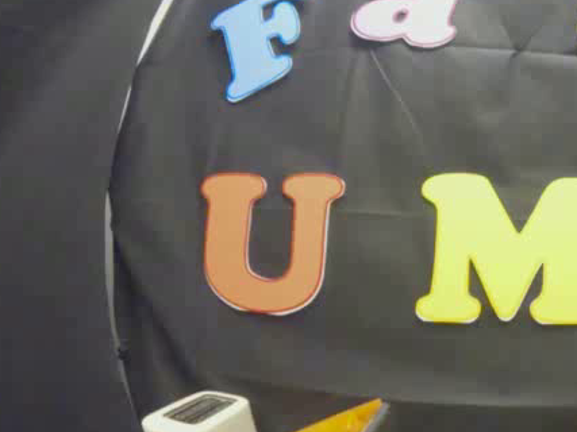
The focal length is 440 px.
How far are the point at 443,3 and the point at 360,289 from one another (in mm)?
725

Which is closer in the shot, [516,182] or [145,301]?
[516,182]

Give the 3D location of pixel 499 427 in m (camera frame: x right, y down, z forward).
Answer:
(0.326, 0.425, 0.619)

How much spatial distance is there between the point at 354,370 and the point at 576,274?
1.470 feet

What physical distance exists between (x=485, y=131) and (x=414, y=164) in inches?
6.06

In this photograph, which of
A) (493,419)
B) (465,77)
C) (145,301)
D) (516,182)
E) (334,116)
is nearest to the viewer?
(493,419)

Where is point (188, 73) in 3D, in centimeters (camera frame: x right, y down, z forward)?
(-29.9, -40.5, 108.8)

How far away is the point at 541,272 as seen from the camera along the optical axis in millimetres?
662

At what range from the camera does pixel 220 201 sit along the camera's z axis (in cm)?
94.9

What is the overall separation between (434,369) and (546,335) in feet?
0.690

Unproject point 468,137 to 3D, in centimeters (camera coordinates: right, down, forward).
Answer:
(32.6, -17.5, 77.1)

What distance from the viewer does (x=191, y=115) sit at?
1.047 m

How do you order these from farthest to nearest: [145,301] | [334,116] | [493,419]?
[145,301]
[334,116]
[493,419]

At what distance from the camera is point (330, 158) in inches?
34.27

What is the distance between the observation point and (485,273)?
700mm

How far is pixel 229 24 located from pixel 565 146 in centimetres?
90.9

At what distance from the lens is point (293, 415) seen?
2.592ft

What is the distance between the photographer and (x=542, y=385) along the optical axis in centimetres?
60.5

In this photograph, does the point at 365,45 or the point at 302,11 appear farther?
the point at 302,11

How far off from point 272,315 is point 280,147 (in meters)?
0.378

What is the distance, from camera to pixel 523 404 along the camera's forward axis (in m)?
0.611

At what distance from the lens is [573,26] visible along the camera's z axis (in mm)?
722
